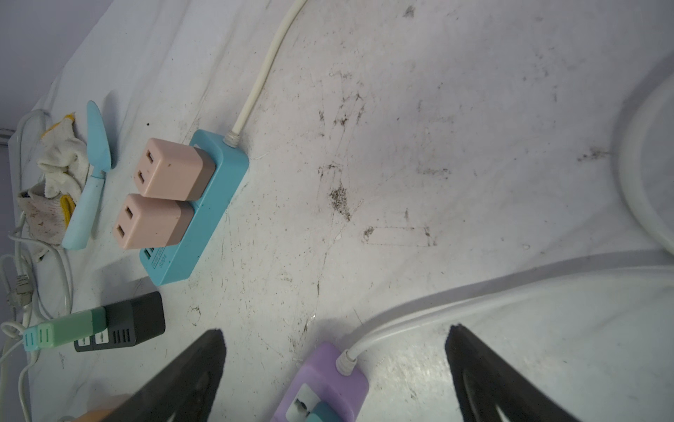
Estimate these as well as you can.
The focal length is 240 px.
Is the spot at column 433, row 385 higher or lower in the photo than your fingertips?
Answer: lower
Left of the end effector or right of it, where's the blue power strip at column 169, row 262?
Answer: left
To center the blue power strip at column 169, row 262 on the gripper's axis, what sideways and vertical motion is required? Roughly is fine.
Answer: left: 16 centimetres, then down: 7 centimetres
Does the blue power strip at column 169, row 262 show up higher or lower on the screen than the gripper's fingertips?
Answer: higher
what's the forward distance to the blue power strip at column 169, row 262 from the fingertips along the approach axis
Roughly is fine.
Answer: approx. 13 centimetres
